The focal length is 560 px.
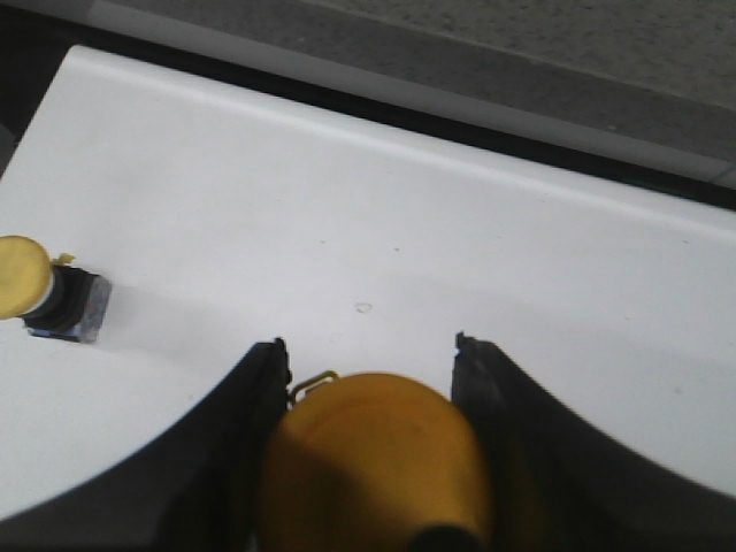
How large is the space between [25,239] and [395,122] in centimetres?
21.3

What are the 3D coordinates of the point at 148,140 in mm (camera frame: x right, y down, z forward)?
(-135, -67, 348)

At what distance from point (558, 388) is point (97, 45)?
13.94 inches

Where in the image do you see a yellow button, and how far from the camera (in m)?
(374, 466), 0.089 m

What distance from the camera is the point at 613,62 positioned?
263 mm

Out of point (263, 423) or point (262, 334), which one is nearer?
point (263, 423)

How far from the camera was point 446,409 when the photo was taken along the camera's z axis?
0.100 metres

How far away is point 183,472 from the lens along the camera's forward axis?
71 millimetres

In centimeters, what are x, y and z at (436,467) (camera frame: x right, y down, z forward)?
(1.1, 3.5, 9.0)

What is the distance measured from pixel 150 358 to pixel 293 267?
9.1cm

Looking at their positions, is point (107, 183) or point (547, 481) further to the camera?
point (107, 183)

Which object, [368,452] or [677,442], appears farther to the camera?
[677,442]

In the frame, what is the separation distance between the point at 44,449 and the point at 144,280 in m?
0.099

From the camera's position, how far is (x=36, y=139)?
34.5 cm

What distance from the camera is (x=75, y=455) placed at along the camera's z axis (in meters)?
0.293

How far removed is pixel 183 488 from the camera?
6.8 cm

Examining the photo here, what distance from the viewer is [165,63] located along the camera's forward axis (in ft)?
1.205

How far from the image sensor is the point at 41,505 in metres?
0.066
